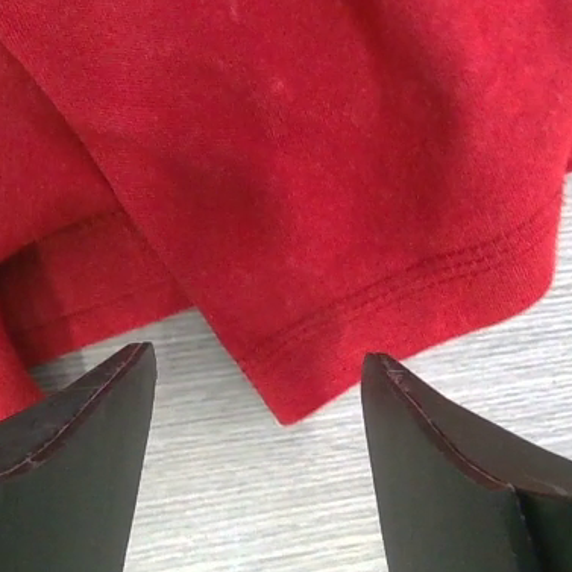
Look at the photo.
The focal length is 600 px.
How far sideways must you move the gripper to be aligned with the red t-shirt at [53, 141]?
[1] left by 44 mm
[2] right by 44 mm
[1]

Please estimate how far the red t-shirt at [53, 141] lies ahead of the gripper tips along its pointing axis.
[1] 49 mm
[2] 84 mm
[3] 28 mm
[3]

